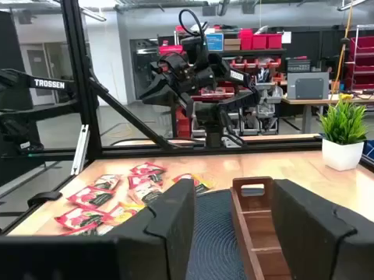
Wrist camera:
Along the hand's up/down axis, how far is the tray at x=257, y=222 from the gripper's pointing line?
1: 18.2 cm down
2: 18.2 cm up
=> 1
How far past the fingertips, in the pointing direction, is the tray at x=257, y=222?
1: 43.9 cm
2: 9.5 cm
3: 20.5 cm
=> 3
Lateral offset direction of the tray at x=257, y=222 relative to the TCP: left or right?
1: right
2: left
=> 1
